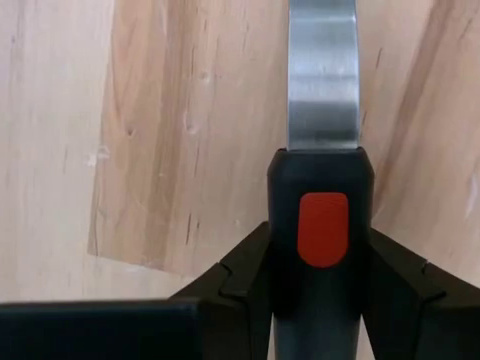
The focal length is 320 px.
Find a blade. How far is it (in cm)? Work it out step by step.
Position in the image: (323, 23)
Endpoints: (288, 75), (358, 75)
Span in the image = 358 - 288 = 70 px
Physical span ~ 1.7 cm
Depth = focal length * physical span / span in the image = 320 * 1.7 / 70 = 7.8 cm
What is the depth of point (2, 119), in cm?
10.4
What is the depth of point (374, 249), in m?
0.081
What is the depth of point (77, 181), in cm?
10.9
